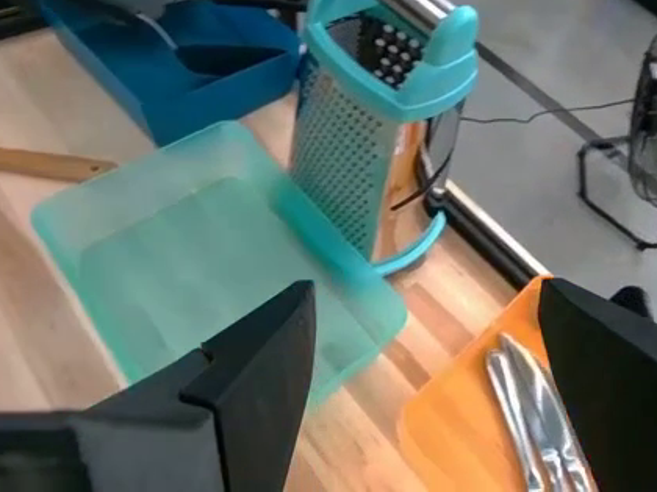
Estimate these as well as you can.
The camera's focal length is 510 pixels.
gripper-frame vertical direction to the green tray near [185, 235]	down
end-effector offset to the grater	2.5 cm left; 1.2 cm up; 23.6 cm forward
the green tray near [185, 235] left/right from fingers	20.0 cm left
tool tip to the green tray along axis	33.4 cm
